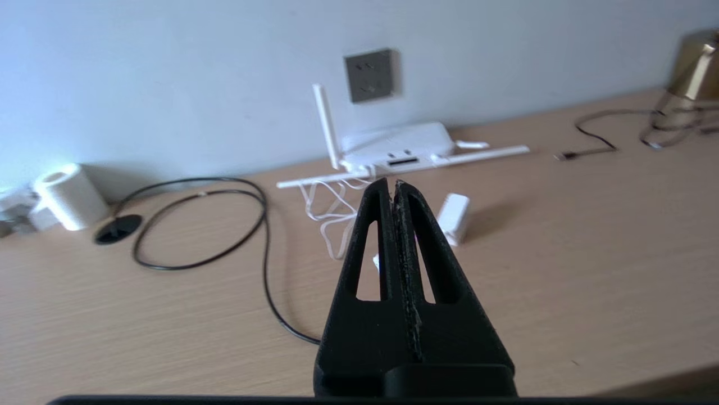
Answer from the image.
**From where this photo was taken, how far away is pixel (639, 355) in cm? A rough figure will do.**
about 37 cm

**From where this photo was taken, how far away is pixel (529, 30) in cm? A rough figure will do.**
about 70 cm

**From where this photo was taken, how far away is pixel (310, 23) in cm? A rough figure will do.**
about 64 cm

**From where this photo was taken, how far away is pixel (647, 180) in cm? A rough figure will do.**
about 57 cm

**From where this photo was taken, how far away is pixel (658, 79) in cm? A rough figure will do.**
about 80 cm

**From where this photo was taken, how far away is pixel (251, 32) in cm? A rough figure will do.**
about 63 cm

